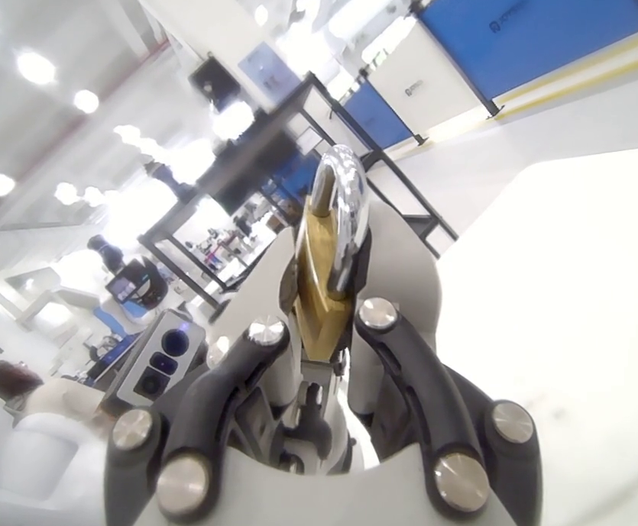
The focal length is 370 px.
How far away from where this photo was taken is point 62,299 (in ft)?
16.307

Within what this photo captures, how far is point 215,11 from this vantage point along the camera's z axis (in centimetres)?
254.3

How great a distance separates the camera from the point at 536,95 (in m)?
2.611

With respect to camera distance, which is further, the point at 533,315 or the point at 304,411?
the point at 533,315

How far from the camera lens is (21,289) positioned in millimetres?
5067

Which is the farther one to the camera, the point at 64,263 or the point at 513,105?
the point at 64,263

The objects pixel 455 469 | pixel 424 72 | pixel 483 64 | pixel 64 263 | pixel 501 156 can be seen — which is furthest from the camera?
pixel 64 263

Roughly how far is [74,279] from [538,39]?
19.996ft

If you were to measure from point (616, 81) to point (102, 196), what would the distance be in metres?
5.874

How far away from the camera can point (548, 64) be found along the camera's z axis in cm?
236.3

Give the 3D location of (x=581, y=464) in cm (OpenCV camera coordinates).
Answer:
(19.1, 14.9, 26.1)

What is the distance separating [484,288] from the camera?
49.7 cm

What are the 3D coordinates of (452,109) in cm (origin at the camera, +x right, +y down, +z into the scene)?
(130.4, -150.4, 344.6)

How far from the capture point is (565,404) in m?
0.303

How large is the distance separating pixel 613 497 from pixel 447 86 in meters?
3.647

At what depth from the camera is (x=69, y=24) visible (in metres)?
3.116

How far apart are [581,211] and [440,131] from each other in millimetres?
3901
